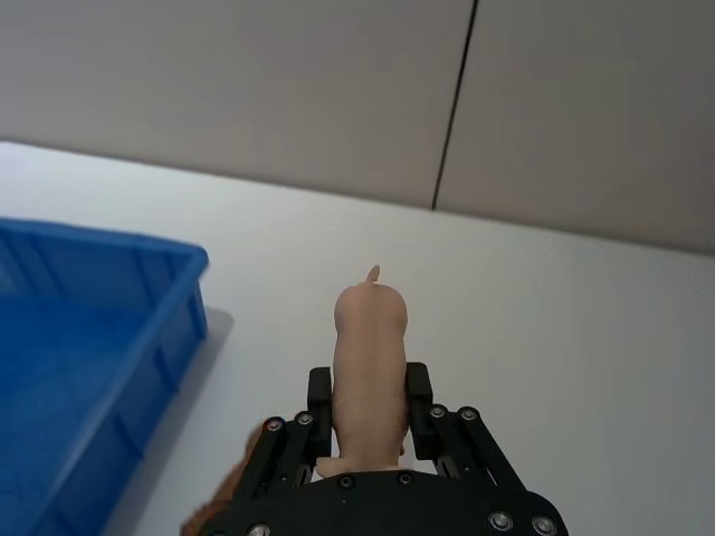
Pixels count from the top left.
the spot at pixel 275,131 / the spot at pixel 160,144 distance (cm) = 14
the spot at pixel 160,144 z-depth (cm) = 50
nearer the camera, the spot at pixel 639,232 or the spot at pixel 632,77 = spot at pixel 632,77
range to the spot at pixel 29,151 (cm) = 52
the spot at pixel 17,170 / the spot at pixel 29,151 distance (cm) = 5
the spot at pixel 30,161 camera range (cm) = 50
